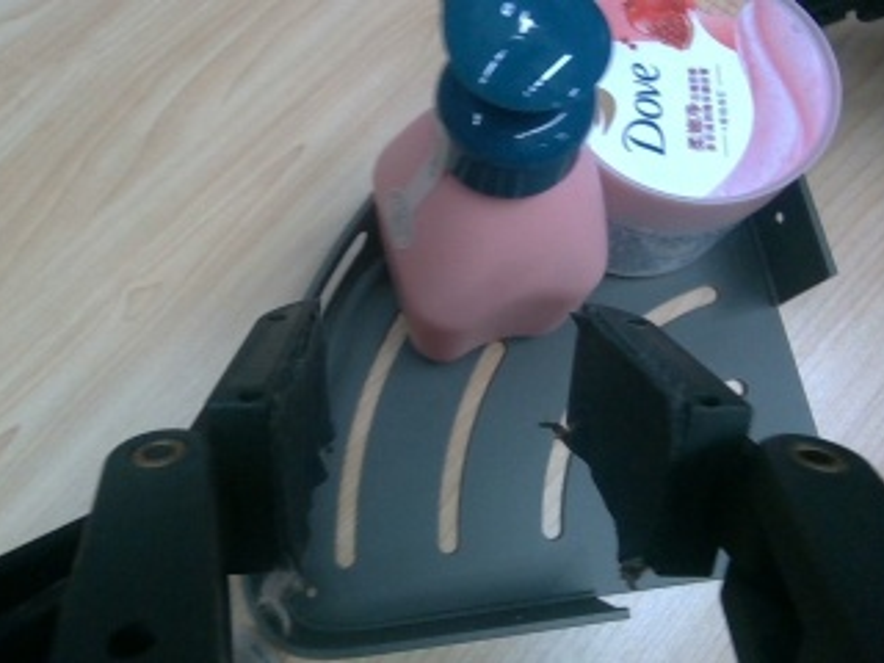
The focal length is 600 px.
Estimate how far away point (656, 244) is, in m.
0.218
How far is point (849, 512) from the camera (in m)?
0.060
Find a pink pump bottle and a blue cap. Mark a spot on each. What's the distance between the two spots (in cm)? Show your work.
Pink pump bottle: pixel (487, 172), depth ≈ 13.9 cm
Blue cap: pixel (526, 45), depth ≈ 12.2 cm
Offset across the image ≈ 2.2 cm
Depth offset = 13.9 - 12.2 = 1.7 cm
Total distance = √(offset across the image² + depth offset²) = √(2.2² + 1.7²) = 2.8 cm
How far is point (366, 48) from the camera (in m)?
0.294
